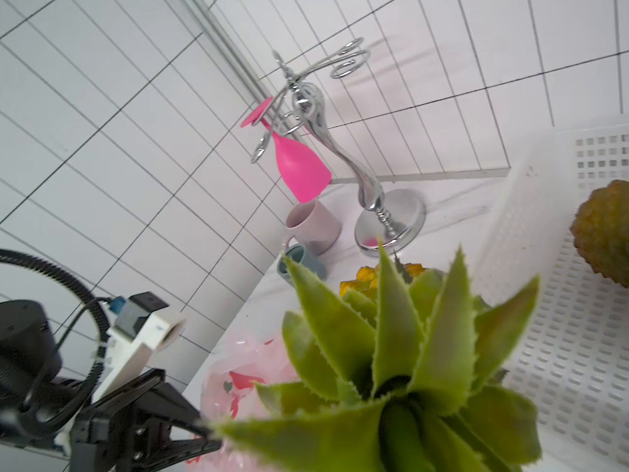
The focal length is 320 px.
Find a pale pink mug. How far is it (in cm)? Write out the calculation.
Location: (312, 224)
Endpoints: (285, 223), (340, 230)
Size in the image = sqrt((340 - 285)**2 + (230 - 223)**2) = 55 px
Real size ~ 12.2 cm
Distance = focal length * real size / size in the image = 320 * 12.2 / 55 = 71.0 cm
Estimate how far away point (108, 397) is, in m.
0.279
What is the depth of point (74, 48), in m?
0.571
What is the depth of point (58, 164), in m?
0.569
